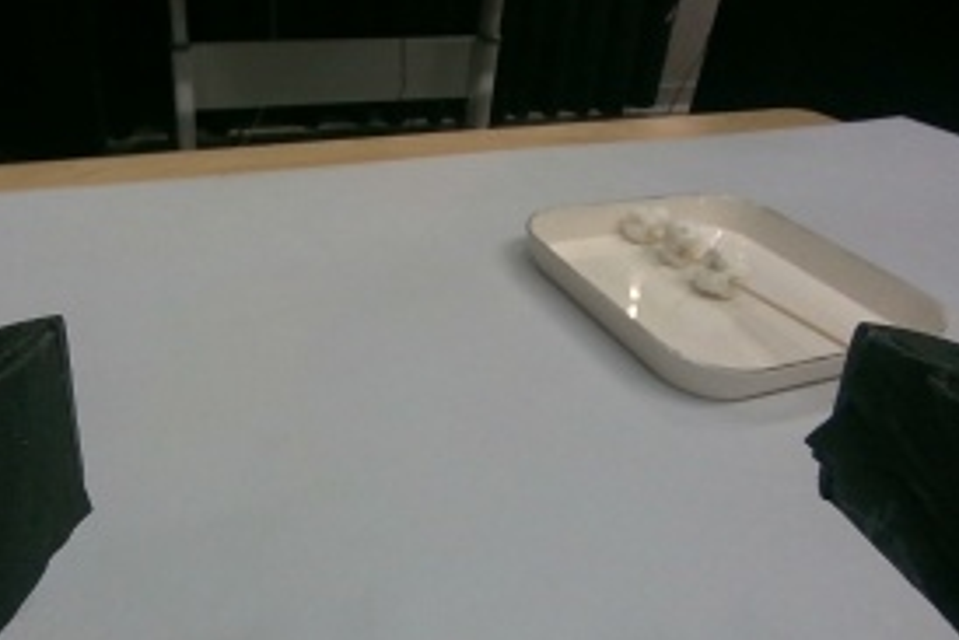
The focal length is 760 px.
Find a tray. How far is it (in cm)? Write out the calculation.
Pixel: (757, 344)
Edge pixels: (575, 297), (932, 297)
Size in pixels = 932 - 575 = 357 px
True size ≈ 16.3 cm
Depth = focal length · true size / size in pixels = 760 · 16.3 / 357 = 34.7 cm
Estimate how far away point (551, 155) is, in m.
0.521
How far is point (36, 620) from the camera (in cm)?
19.7
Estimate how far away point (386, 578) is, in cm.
21.6
